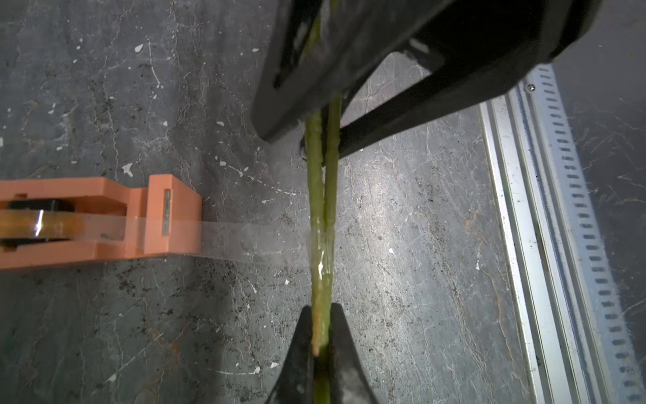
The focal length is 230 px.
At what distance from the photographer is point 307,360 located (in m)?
0.07

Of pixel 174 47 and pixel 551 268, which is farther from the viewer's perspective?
pixel 551 268

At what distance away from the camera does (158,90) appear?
0.20 metres

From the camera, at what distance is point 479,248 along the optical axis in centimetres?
22.6

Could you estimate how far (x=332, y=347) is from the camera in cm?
7.3

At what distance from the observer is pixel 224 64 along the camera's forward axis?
0.729 ft

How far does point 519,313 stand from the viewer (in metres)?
0.22

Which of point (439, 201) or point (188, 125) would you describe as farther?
point (439, 201)

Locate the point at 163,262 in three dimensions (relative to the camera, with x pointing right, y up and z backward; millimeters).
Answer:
(-122, -50, -173)

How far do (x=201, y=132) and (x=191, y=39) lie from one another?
0.10m

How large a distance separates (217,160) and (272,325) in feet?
0.45

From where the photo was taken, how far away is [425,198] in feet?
0.75

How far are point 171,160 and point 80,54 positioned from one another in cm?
12.3

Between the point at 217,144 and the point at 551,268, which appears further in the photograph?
the point at 551,268

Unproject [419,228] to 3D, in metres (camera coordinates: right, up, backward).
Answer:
(0.094, -0.032, -0.219)

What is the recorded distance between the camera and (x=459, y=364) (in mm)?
196

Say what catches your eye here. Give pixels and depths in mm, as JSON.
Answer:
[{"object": "orange dispenser", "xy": [104, 223], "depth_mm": 138}]

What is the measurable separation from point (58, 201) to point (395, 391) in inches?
10.09
